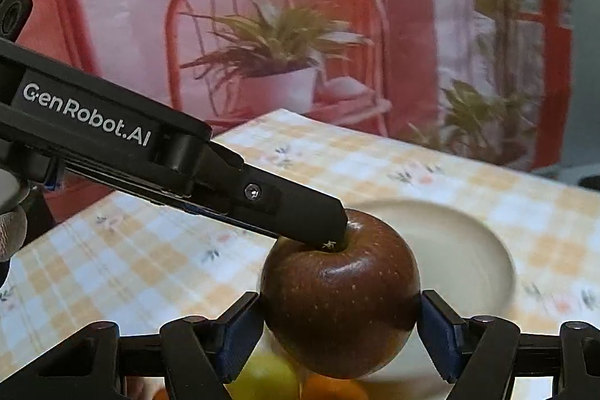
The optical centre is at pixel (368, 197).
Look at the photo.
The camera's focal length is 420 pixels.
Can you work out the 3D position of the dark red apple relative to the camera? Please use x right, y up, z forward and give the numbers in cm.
(0.1, -3.3, 12.4)
